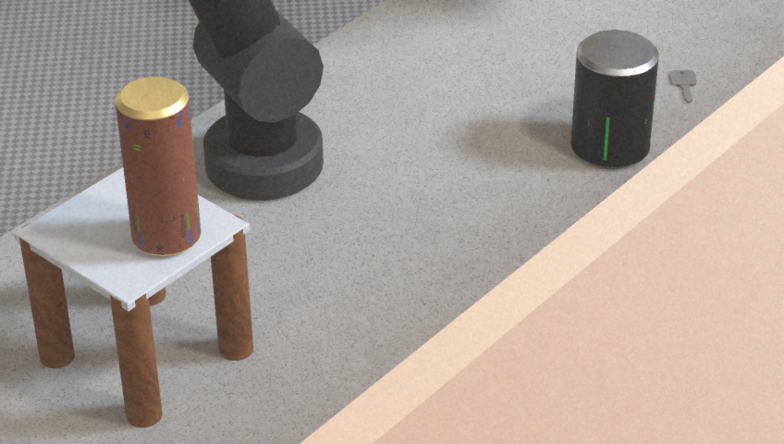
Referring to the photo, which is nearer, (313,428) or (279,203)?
(313,428)

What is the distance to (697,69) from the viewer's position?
1.83 m

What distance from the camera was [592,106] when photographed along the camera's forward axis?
166.2 cm

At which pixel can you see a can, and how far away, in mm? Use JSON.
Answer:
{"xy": [614, 98], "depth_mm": 1647}

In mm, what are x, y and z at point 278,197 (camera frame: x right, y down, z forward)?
(-102, -22, 1662)

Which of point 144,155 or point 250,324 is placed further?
point 250,324

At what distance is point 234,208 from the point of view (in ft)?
5.44

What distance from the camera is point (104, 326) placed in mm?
1531

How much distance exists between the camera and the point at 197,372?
148.7 centimetres

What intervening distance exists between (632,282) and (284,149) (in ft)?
3.00

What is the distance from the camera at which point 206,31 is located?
1.58m

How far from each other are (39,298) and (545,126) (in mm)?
546

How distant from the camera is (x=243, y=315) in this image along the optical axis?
147.2 cm

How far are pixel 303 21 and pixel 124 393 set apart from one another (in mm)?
1946

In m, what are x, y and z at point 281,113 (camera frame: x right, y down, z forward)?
(-0.097, -0.096, 1.620)

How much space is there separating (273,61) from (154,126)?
0.28 meters

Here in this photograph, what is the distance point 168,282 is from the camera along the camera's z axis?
4.530 feet
